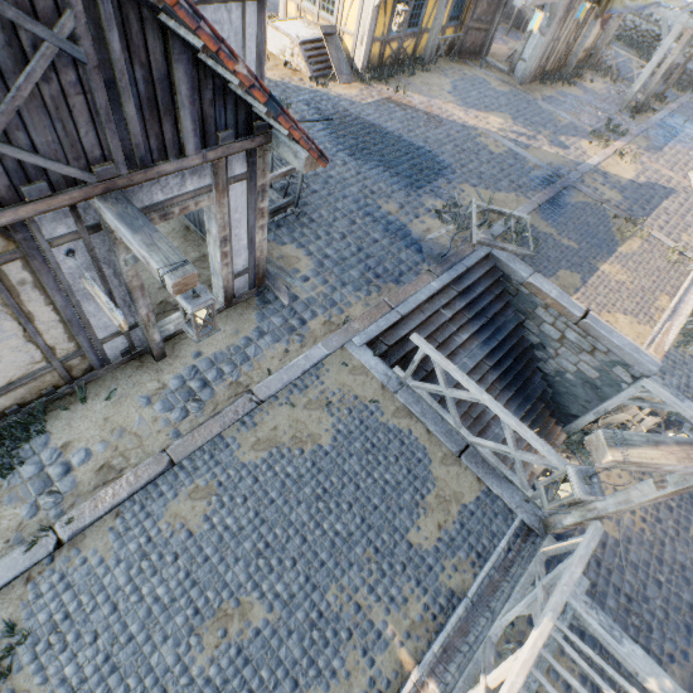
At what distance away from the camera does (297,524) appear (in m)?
5.30

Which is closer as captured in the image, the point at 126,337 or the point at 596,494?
the point at 596,494

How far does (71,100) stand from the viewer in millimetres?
3151

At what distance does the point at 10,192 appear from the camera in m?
3.29

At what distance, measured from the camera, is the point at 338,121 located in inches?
450

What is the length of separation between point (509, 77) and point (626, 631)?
18066 mm

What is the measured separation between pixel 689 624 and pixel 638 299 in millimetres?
7005

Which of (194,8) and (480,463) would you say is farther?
(480,463)

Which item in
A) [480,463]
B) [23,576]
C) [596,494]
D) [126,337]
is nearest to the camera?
[596,494]

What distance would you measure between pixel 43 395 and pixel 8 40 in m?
4.28

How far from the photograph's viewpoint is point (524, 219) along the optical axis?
10100 millimetres

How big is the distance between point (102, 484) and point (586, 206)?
13.0 meters

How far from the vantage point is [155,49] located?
3.33m

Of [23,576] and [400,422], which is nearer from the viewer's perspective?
[23,576]

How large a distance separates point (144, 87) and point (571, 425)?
11.0m

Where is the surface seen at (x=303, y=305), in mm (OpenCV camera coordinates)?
(-803, -759, 7383)

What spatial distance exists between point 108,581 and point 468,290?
7.97 meters

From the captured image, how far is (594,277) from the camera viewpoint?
31.3 ft

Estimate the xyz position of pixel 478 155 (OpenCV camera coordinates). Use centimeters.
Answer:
(385, -561, 1179)

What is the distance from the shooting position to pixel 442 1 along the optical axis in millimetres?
13426

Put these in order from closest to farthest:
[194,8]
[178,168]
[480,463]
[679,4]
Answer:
[194,8]
[178,168]
[480,463]
[679,4]

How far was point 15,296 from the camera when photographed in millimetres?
4201

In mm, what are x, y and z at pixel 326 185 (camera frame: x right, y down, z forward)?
(-473, -3859, 9595)
